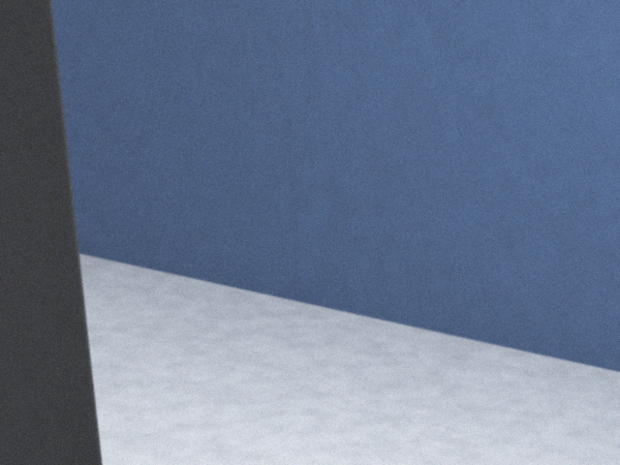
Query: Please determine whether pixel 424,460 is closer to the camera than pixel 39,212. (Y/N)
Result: N.
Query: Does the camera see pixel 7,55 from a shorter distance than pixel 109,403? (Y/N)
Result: Y.
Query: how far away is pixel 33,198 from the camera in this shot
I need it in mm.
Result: 564 mm.
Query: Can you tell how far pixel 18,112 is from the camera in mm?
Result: 559 mm.
